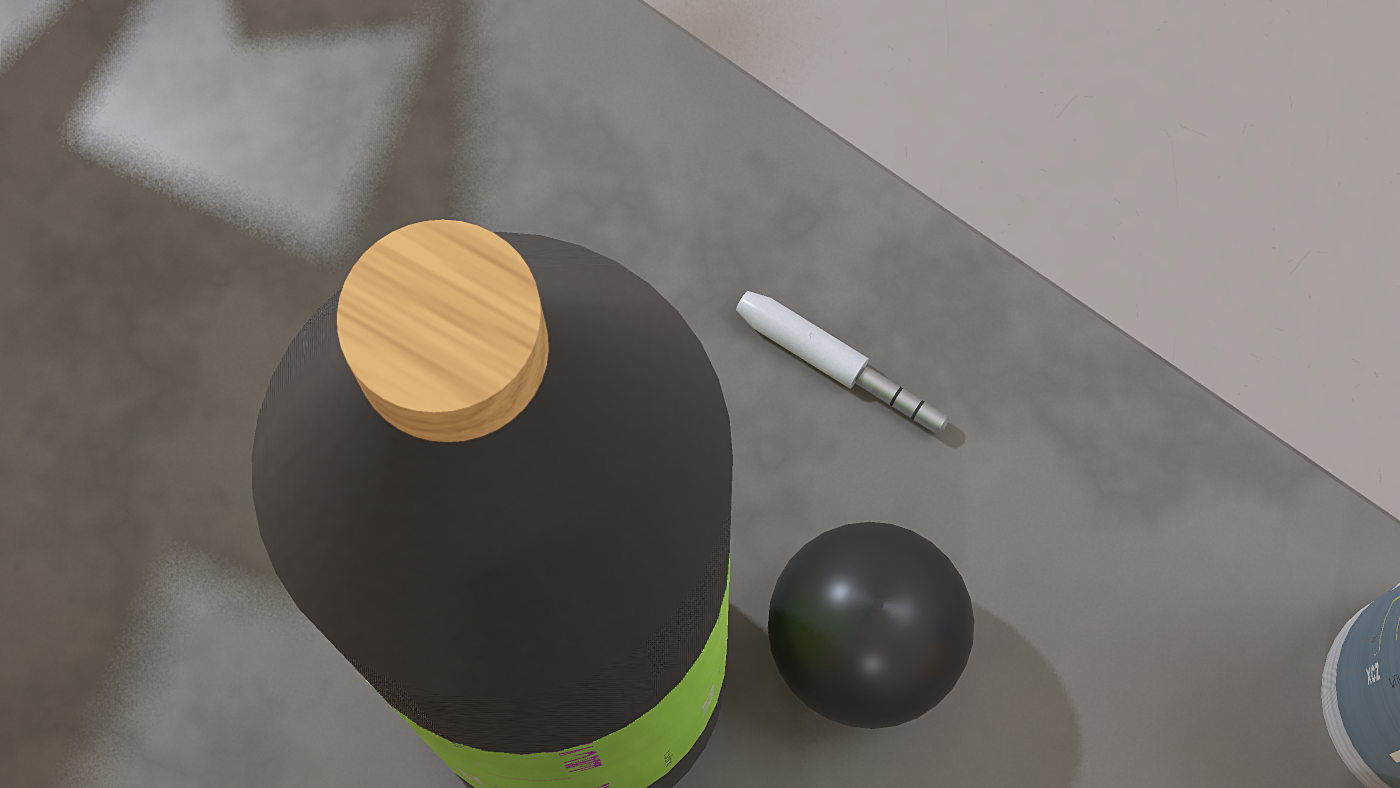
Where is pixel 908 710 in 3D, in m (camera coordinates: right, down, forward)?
(0.056, 0.085, 0.566)

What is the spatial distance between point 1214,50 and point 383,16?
0.903 meters

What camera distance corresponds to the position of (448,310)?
311mm

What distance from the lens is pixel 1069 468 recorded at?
625mm

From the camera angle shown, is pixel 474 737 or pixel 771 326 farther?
pixel 771 326

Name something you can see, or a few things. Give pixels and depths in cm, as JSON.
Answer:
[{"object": "bottle", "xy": [509, 505], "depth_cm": 33.9}, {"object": "plug", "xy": [833, 357], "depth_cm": 62.4}]

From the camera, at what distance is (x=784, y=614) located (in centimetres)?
56.8

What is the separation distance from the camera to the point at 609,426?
348 millimetres

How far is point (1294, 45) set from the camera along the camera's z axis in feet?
4.736

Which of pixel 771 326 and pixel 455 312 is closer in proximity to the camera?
pixel 455 312

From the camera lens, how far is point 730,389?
63.2 cm

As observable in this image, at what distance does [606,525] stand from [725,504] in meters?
0.035

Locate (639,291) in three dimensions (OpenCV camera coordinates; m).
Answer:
(-0.011, -0.019, 0.386)

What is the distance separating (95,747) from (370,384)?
0.336 meters

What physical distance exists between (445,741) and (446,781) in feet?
0.494

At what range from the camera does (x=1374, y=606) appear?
0.581m

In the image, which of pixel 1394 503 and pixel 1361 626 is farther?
pixel 1394 503

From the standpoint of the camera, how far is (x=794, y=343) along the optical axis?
627mm
